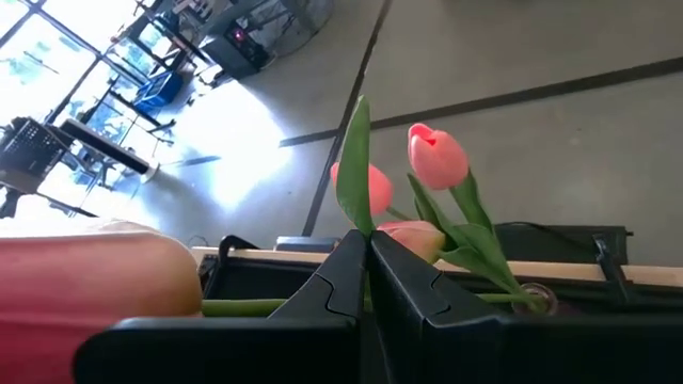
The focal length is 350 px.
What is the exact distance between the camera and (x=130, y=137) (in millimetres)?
4156

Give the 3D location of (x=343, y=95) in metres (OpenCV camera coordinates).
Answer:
(0.025, -0.650, 2.405)

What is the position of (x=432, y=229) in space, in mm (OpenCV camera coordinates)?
(63, 27, 235)

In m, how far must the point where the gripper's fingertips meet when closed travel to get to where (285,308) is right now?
0.052

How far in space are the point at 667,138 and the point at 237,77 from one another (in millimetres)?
3486

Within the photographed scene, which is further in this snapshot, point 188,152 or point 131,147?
point 131,147

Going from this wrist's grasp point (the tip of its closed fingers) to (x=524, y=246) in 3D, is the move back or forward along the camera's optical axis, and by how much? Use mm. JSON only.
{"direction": "forward", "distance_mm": 638}

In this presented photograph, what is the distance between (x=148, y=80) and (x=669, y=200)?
5049mm

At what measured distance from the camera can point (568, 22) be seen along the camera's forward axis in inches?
63.67

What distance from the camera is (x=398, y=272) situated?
0.248ft

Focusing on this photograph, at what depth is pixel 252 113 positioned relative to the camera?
310.6 centimetres

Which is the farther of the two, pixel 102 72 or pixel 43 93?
pixel 102 72

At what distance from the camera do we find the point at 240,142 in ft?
9.707

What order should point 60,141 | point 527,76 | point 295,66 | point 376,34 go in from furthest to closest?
point 60,141 → point 295,66 → point 376,34 → point 527,76

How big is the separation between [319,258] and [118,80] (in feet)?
15.290

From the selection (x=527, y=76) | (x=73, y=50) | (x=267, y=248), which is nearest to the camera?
(x=527, y=76)

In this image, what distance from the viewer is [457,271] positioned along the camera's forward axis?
0.467 meters

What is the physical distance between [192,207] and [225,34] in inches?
64.43

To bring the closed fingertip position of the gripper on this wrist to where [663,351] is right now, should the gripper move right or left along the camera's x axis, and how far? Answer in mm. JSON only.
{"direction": "right", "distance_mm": 22}

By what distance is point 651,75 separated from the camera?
1.284m

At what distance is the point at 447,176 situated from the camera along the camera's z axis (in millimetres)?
203

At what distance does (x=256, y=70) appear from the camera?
3.470m

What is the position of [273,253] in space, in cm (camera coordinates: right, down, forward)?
(-13.4, 13.0, 70.8)

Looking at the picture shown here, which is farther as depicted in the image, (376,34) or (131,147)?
(131,147)

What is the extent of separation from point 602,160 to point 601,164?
0.057 ft

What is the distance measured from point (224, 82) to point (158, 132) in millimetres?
1160

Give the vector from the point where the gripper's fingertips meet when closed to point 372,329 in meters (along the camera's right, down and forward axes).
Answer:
(0.039, 0.188, 0.403)
